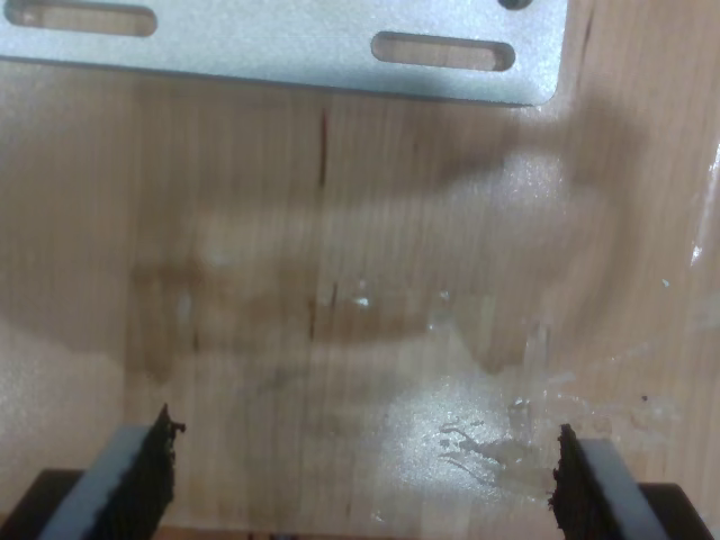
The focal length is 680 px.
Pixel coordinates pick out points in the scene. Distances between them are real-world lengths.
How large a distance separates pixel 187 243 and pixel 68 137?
0.116 feet

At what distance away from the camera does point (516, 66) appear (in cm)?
15.3

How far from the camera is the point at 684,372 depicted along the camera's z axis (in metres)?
0.18

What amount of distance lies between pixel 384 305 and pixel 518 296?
0.03 m

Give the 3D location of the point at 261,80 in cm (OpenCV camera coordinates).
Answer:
(-2.4, -4.1, 15.2)

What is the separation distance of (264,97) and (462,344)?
77 mm

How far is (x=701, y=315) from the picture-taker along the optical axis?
0.569 feet

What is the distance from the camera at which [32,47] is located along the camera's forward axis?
149 millimetres

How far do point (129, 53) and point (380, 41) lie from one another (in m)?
0.06

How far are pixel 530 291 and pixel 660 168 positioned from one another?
42mm

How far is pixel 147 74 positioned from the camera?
0.507 ft

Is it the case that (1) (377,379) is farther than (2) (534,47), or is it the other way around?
(1) (377,379)

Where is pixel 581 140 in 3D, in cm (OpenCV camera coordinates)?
(5.0, -3.0, 16.3)

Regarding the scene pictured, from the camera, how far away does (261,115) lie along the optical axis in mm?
158

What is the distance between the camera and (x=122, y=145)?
158 millimetres

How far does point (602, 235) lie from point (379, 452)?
0.256 ft

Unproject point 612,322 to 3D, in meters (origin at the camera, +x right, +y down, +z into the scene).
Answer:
(0.061, 0.014, 0.173)

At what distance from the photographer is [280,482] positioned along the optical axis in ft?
0.58

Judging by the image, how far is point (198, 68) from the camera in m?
0.15
